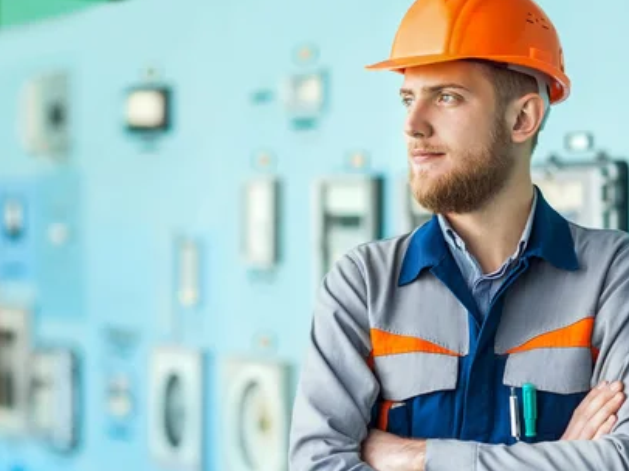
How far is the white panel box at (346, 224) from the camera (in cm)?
376.2
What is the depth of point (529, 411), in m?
1.99
